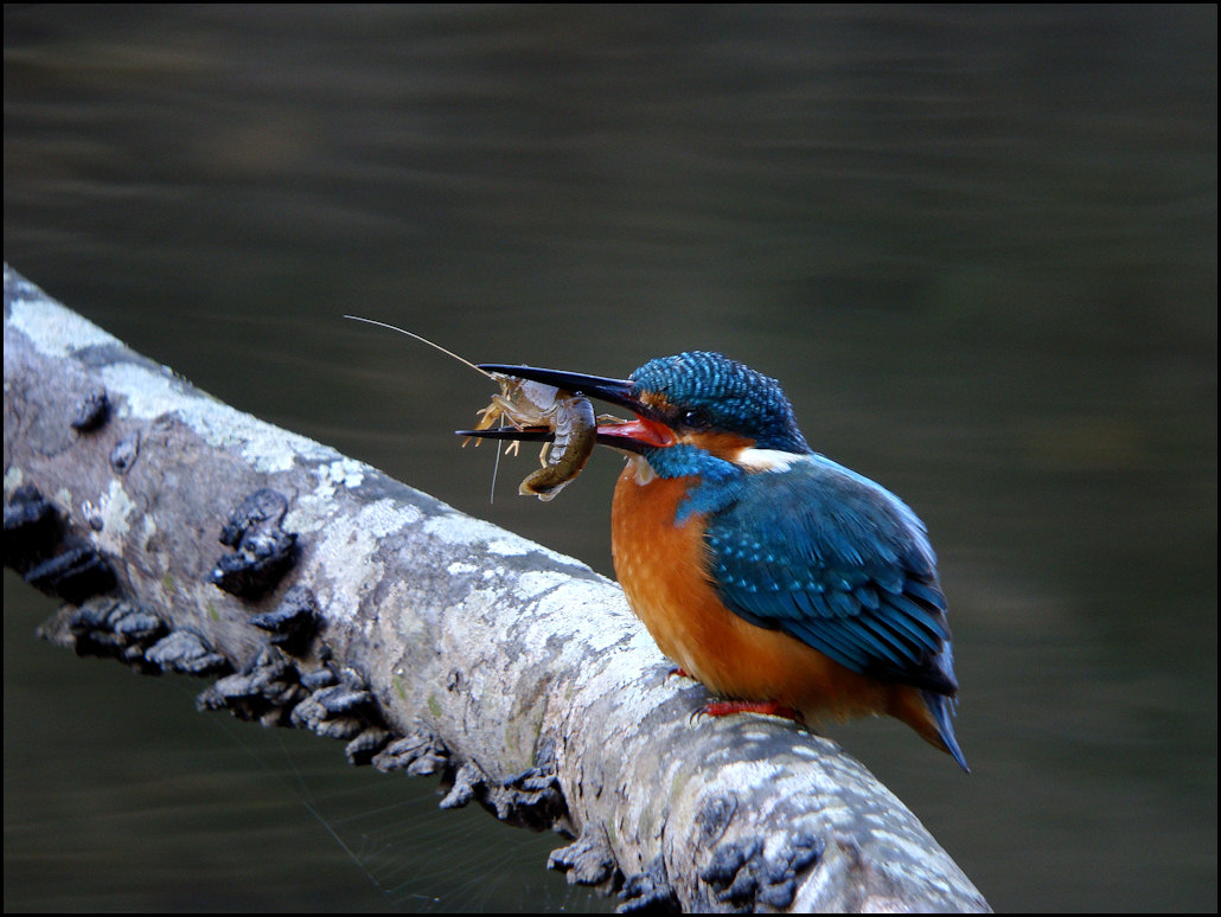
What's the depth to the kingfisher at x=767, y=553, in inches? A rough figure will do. About 16in from the camera.
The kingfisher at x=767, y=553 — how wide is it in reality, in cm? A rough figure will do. Close to 6cm.
